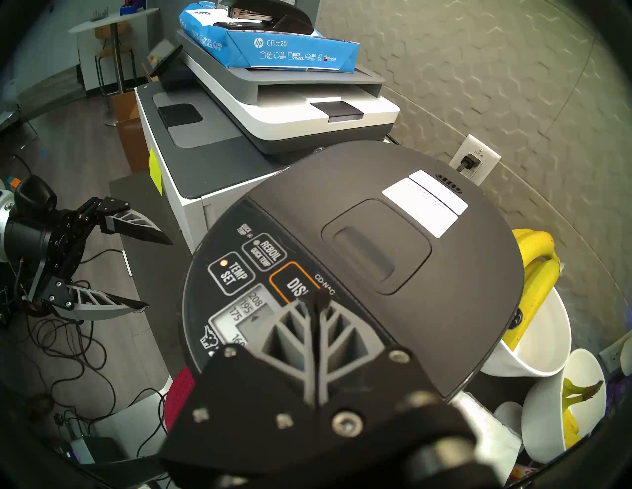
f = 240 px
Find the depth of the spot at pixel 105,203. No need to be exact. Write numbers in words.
Two hundred forty-eight millimetres.
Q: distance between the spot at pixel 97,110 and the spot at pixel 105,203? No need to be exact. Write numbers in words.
Three thousand three hundred ninety-three millimetres.
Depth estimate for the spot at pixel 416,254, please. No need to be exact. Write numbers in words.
One hundred forty-nine millimetres.
